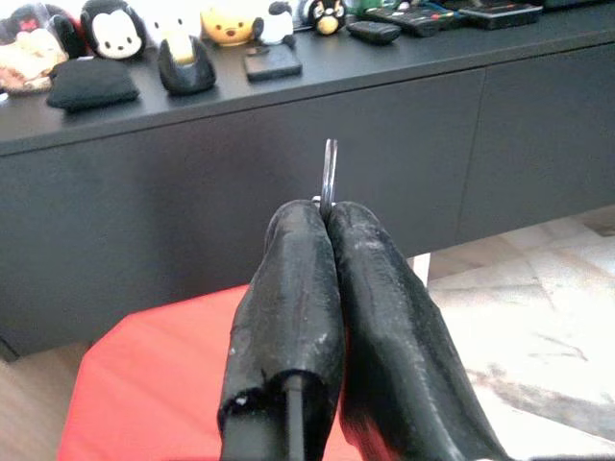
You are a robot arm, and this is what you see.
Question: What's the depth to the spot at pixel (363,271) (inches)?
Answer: about 2.5 inches

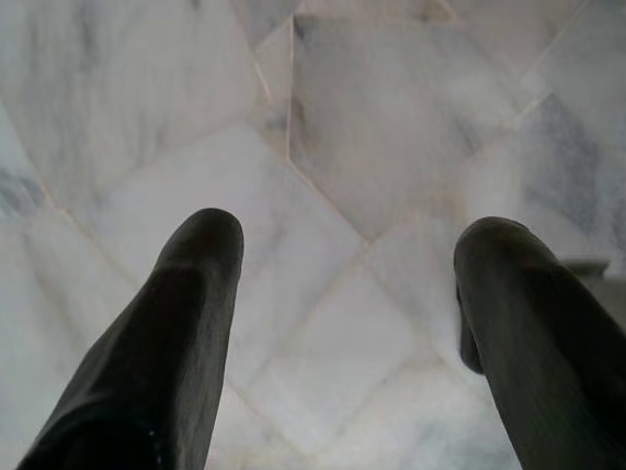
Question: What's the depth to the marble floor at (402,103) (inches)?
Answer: about 25.0 inches

